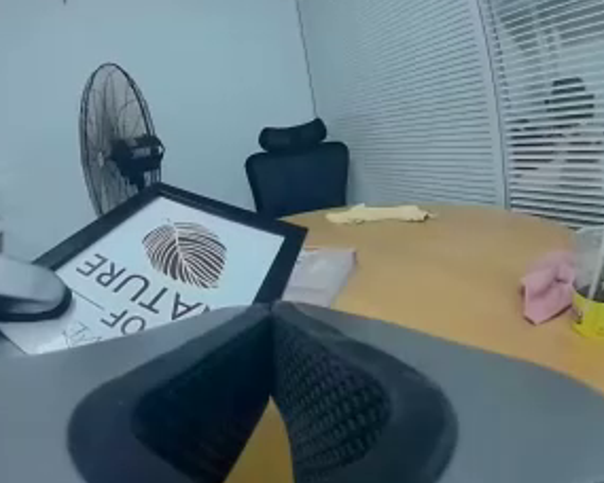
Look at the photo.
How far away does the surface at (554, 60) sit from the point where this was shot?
about 642 millimeters
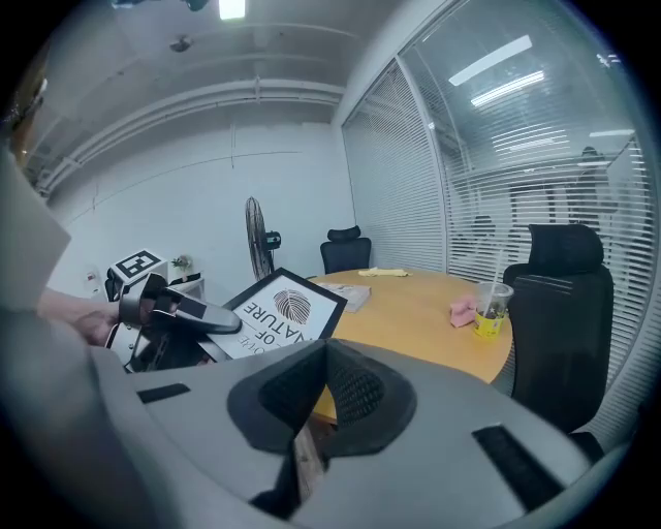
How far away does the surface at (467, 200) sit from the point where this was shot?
about 658 millimeters
